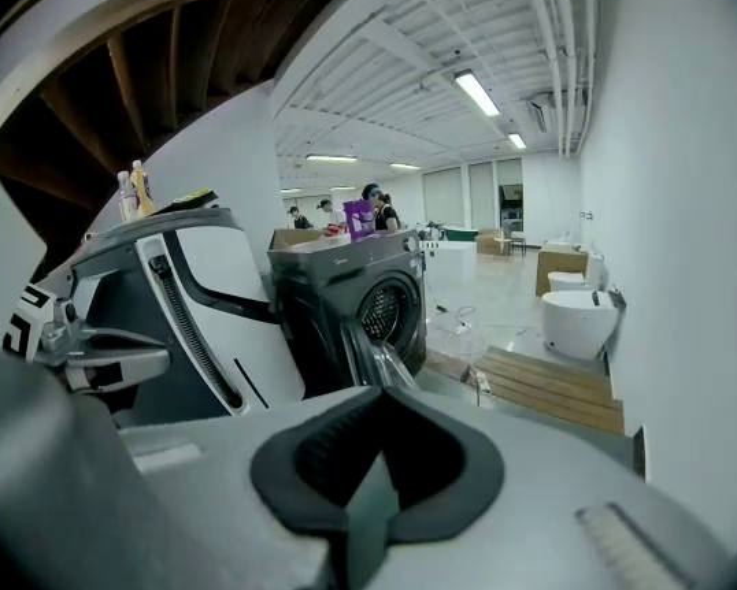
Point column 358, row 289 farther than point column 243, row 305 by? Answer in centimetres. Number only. 13.3
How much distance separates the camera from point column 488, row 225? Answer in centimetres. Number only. 491.2
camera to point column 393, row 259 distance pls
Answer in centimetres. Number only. 86.5
